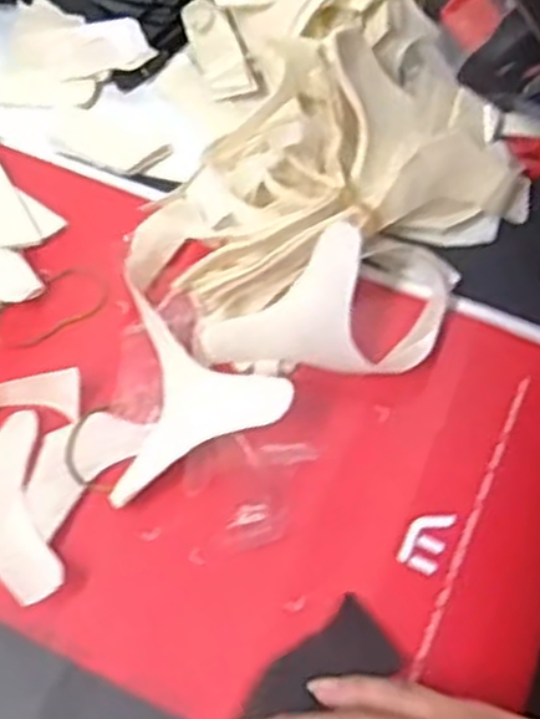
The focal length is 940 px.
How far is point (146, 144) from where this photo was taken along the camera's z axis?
0.521 meters

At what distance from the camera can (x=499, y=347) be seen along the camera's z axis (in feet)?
1.494

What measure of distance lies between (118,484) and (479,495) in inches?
6.36

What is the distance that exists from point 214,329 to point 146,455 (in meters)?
0.070

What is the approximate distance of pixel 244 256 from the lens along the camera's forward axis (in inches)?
18.05

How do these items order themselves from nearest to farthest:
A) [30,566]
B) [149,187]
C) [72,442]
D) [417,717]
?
[417,717], [30,566], [72,442], [149,187]

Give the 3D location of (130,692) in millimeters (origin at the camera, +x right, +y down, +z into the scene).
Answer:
(-58, 136, 395)

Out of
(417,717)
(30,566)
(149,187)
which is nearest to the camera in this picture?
(417,717)

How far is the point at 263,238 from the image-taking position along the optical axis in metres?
0.450

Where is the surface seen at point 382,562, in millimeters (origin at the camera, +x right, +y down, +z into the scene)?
(48, 87, 415)

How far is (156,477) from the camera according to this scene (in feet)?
1.396

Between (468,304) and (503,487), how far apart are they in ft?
0.309

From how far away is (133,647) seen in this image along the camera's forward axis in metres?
0.404

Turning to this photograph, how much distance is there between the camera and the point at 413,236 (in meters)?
0.486

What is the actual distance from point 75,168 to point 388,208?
177mm

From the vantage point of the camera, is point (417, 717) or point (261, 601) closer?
point (417, 717)

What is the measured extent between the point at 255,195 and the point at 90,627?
0.217 meters

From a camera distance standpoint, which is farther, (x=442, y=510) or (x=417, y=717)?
(x=442, y=510)

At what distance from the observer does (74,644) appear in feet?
1.326

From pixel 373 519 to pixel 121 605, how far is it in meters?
0.116

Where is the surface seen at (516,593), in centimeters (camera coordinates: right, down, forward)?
(10.6, 10.1, 41.6)

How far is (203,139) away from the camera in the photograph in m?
0.521

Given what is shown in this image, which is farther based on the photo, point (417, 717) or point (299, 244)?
point (299, 244)
